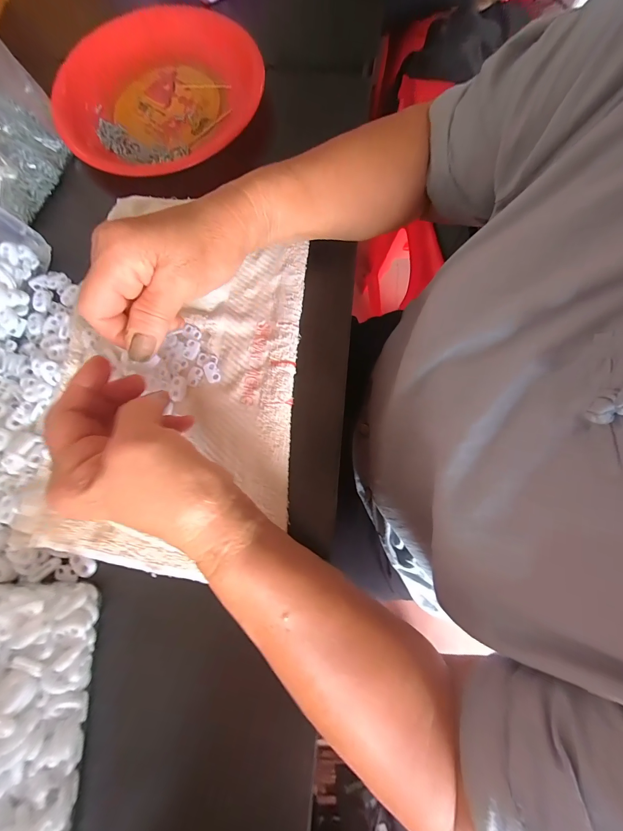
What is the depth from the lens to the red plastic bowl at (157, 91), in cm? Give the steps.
Edge pixels: (51, 90), (264, 90)
Real size across the view: about 23.6 cm
Apparent size = 264 - 51 = 213 px
Focal length: about 310 px
Depth = focal length * real size / apparent size = 310 * 23.6 / 213 = 34.3 cm
